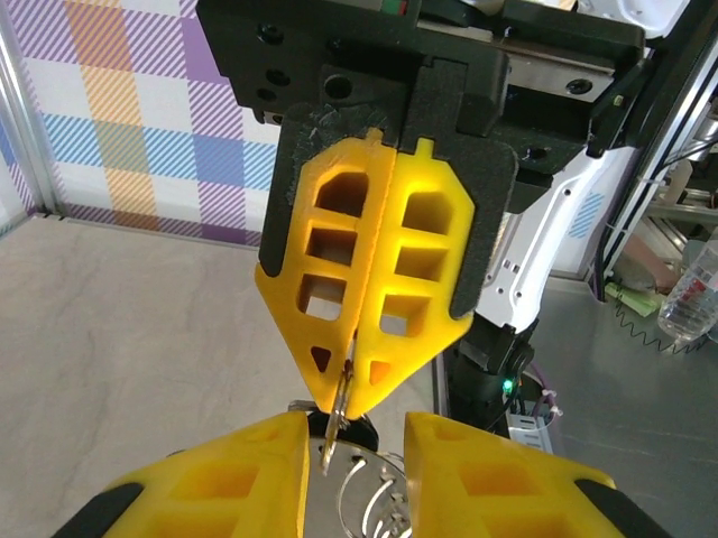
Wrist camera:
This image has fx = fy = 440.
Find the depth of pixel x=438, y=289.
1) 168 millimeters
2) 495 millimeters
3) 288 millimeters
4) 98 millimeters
4) 98 millimeters

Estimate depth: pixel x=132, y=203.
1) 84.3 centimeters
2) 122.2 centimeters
1) 84.3 centimeters

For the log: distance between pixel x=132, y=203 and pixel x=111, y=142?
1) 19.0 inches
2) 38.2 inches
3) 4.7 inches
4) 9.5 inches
3) 4.7 inches

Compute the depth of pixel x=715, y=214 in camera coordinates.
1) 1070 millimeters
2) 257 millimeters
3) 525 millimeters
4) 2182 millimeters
1) 1070 millimeters

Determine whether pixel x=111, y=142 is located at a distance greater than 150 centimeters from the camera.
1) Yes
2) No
2) No

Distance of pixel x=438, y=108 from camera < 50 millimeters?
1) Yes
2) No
2) No

